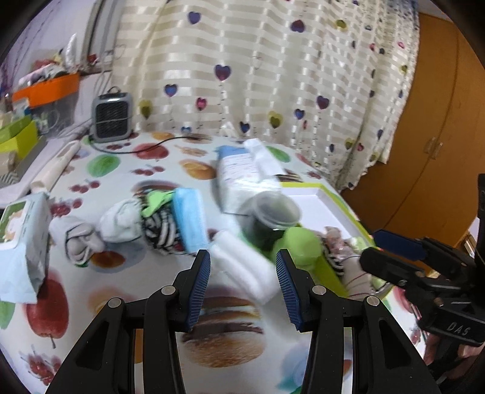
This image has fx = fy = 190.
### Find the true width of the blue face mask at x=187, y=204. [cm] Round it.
around 4 cm

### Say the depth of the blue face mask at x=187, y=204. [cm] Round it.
around 23 cm

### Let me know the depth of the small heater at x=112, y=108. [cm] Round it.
around 34 cm

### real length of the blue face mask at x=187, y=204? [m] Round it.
around 0.08 m

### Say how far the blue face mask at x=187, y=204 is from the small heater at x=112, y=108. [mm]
around 376 mm

